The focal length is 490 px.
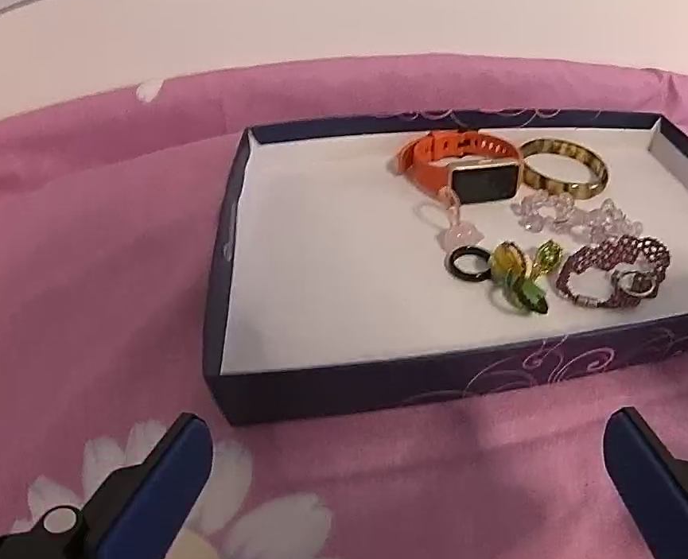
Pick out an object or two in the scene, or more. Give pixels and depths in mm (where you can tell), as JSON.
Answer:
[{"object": "dark blue box lid", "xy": [482, 382], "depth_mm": 168}, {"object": "pink charm", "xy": [454, 230], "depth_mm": 241}, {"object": "yellow-green charm", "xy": [522, 278], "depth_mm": 206}, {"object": "maroon beaded bracelet", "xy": [613, 280]}, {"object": "brown bangle", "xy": [563, 167]}, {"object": "orange smartwatch", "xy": [466, 163]}]

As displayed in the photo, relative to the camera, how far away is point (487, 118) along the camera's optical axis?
0.292 metres

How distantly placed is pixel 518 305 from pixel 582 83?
24.6cm

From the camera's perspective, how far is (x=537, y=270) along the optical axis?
0.218m

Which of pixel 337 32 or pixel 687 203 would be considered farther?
pixel 337 32

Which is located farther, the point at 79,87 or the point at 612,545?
the point at 79,87

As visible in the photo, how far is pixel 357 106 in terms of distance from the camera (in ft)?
1.138

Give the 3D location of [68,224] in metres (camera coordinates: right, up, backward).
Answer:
(-0.176, 0.034, -0.274)

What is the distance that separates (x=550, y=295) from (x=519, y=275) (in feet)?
0.062

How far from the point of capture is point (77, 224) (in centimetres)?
27.3

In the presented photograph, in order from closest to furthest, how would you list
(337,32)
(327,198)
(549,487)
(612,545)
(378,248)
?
(612,545) < (549,487) < (378,248) < (327,198) < (337,32)

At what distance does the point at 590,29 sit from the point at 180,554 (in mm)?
436

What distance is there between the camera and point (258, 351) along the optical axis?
0.196 metres

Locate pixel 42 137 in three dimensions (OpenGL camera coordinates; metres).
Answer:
(-0.256, 0.116, -0.342)

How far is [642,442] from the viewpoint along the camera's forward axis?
0.275 feet

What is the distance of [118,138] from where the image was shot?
0.347 meters

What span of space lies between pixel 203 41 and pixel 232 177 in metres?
0.162

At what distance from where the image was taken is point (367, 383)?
16.1 centimetres
